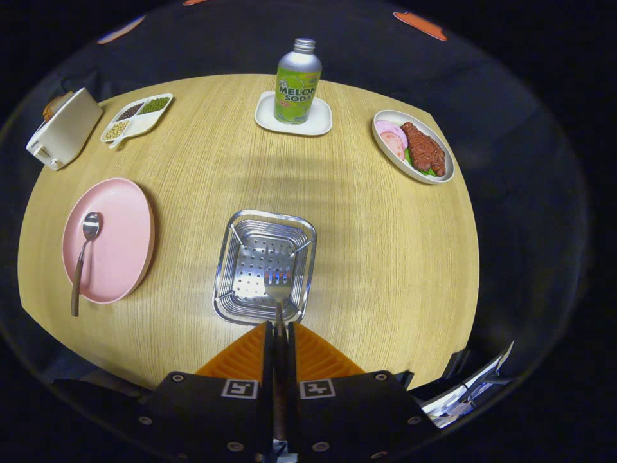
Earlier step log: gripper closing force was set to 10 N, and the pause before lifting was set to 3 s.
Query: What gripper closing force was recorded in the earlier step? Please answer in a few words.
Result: It was 10 N.
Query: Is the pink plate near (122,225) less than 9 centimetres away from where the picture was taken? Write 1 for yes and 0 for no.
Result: 0
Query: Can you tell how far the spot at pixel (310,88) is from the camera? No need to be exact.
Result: Roughly 23 centimetres from the viewpoint.
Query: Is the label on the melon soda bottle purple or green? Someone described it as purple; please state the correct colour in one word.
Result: Green
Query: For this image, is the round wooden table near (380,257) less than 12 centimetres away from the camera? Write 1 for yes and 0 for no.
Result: 0
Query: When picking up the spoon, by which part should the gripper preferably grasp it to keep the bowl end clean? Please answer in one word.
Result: Handle
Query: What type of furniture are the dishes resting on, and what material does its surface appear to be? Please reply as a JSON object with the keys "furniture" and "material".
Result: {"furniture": "table", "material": "wood"}
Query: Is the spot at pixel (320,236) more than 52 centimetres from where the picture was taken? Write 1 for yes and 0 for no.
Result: 0
